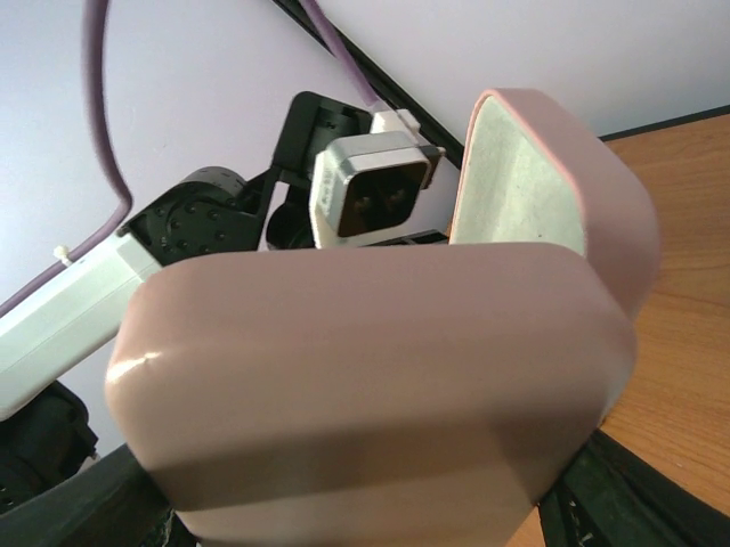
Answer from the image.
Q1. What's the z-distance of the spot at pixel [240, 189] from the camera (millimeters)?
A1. 291 mm

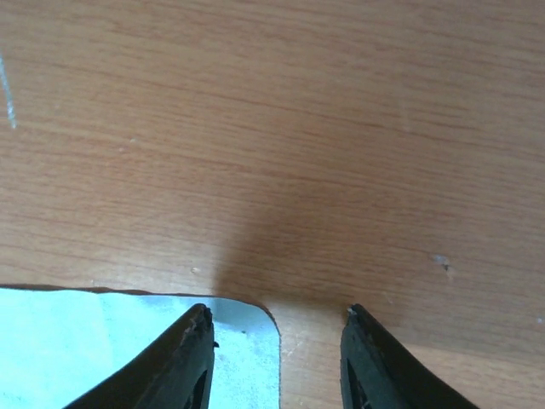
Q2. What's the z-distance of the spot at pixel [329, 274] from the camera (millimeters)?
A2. 94 mm

